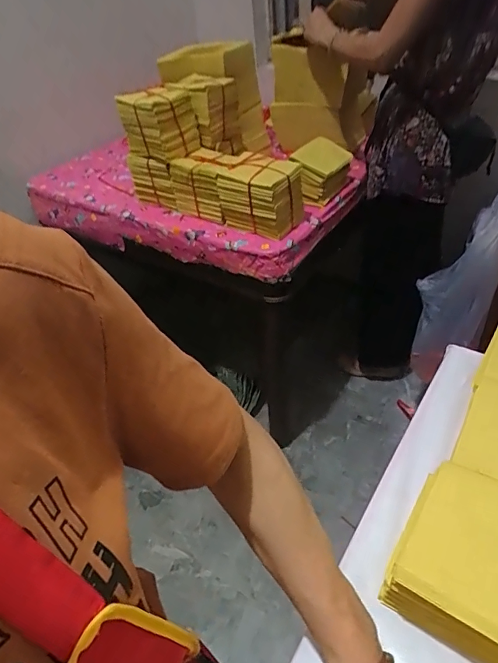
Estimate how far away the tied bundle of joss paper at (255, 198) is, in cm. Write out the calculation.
Edge pixels: (219, 198), (302, 198)
Real size ≈ 19.9 cm
Apparent size = 302 - 219 = 83 px
Focal length ≈ 450 px
Depth = focal length × real size / apparent size = 450 × 19.9 / 83 = 107.9 cm
